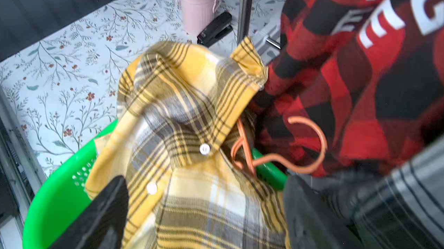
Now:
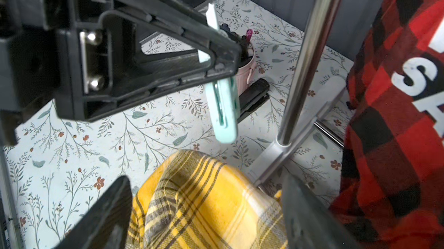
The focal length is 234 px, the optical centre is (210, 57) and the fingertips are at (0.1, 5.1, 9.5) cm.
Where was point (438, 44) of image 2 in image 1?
out of view
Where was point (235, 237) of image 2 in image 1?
[200, 83]
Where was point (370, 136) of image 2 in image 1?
[293, 11]
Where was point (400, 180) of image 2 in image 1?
[309, 28]
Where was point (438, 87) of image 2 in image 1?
out of view
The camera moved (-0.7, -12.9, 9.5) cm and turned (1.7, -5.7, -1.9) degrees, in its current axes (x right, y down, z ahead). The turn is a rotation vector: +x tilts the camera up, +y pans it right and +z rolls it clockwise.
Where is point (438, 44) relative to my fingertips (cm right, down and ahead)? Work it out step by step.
Match in image 1: out of view, so can't triangulate
Estimated depth ≈ 19.0 cm
Right of the camera = (x - centre x) * depth / focal length = (438 - 210) * 19.0 / 234 = 18.5 cm
Down from the camera = (y - centre y) * depth / focal length = (44 - 57) * 19.0 / 234 = -1.1 cm
Offset = (right, down, depth) - fingertips = (18.5, -1.1, 19.0) - (0.1, 5.1, 9.5) = (18.4, -6.2, 9.5) cm
Would closing now pinch that exact spot? no
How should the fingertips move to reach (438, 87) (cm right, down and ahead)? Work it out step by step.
Match in image 1: out of view, so can't triangulate
Estimated depth ≈ 19.3 cm
Right of the camera = (x - centre x) * depth / focal length = (438 - 210) * 19.3 / 234 = 18.8 cm
Down from the camera = (y - centre y) * depth / focal length = (87 - 57) * 19.3 / 234 = 2.5 cm
Offset = (right, down, depth) - fingertips = (18.8, 2.5, 19.3) - (0.1, 5.1, 9.5) = (18.7, -2.6, 9.8) cm
Would closing now pinch that exact spot? no
